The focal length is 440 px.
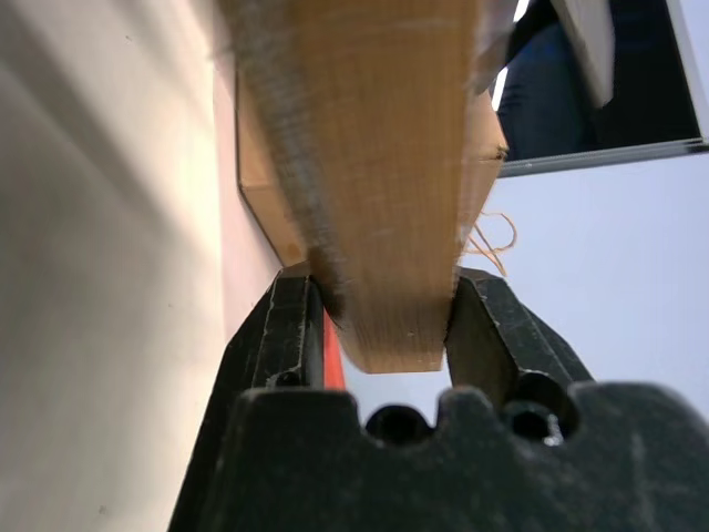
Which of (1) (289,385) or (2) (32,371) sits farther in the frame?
(2) (32,371)

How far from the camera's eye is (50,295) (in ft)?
0.36

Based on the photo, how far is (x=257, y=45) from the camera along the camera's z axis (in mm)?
65

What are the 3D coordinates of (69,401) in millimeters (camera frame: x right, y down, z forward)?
(-73, 35, 113)

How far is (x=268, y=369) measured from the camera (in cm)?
6.7

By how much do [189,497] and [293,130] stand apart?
0.06 m

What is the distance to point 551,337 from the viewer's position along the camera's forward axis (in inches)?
2.85

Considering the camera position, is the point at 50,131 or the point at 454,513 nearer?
the point at 454,513

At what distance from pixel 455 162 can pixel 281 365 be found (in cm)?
4.1

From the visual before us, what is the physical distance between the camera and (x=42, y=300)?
0.11 meters

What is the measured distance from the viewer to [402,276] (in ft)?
0.26

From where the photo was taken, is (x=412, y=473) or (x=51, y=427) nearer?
(x=412, y=473)

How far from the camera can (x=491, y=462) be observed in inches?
2.00

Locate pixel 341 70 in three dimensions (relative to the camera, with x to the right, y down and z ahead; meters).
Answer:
(-0.001, -0.029, 0.064)

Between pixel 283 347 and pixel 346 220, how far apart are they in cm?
2.3

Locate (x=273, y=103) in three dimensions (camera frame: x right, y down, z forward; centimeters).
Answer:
(-1.2, -2.6, 7.1)

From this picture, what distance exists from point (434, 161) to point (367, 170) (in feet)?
0.04

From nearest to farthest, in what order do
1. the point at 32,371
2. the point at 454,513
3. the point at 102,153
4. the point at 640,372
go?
1. the point at 454,513
2. the point at 32,371
3. the point at 102,153
4. the point at 640,372

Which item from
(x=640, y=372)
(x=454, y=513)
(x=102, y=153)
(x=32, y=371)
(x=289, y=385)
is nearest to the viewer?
(x=454, y=513)

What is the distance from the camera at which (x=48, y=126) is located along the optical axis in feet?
0.40

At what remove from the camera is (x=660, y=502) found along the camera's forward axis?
4.4 centimetres
